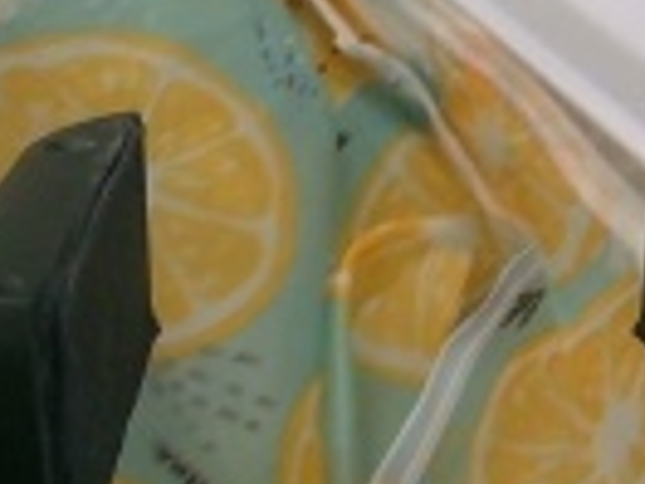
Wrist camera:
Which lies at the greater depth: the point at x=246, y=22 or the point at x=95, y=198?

point at x=246, y=22

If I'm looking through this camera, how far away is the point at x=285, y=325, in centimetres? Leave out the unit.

14.3

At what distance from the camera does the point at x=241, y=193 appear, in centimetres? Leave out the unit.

15.2

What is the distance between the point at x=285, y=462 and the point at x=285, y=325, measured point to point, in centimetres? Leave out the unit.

1.9

